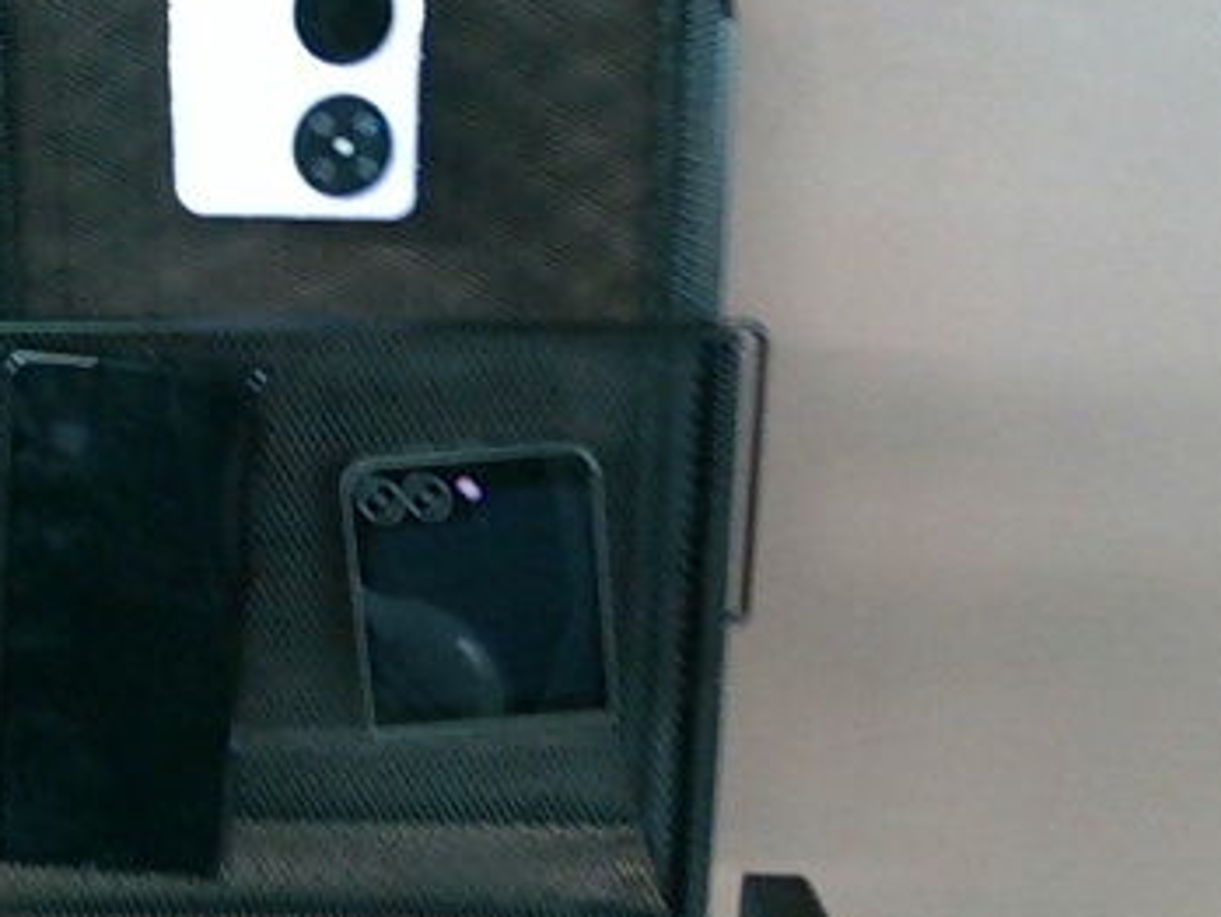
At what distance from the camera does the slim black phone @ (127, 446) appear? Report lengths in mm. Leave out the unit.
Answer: 377
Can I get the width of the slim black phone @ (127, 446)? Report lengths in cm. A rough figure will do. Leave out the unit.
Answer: 7
